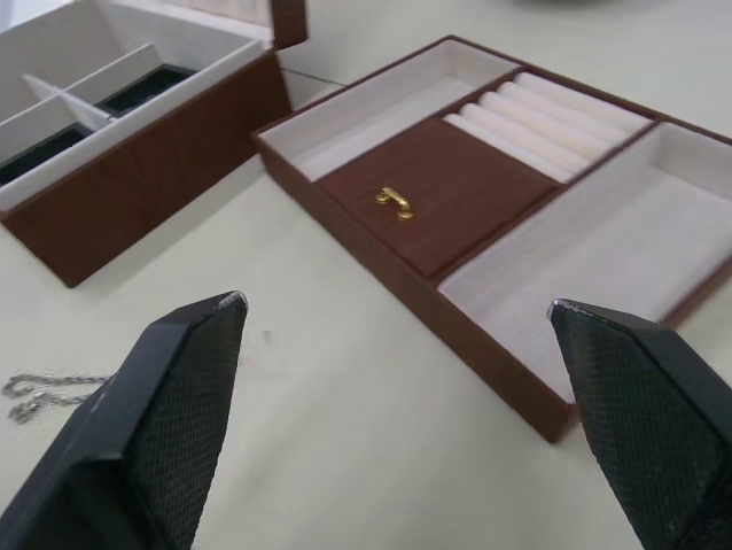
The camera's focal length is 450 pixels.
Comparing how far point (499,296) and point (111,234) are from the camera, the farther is point (111,234).
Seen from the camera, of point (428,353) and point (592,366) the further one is point (428,353).
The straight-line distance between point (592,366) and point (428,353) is 9.6cm.
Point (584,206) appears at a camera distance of 21.2cm.
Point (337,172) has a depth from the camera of 22.3cm.
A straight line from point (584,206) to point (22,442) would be 26.5cm long.
